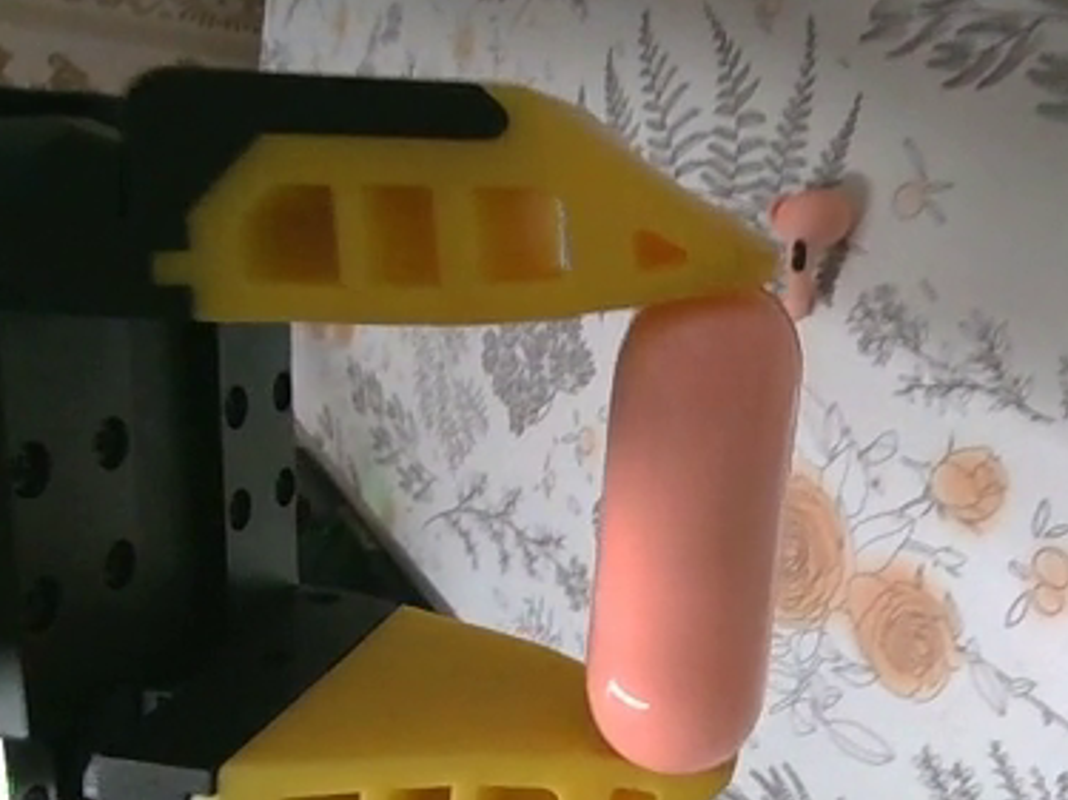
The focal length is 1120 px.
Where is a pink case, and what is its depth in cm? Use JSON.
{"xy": [710, 368], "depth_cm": 12.2}
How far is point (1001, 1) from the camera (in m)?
0.228
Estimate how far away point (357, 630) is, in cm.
17.0
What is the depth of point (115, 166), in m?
0.114
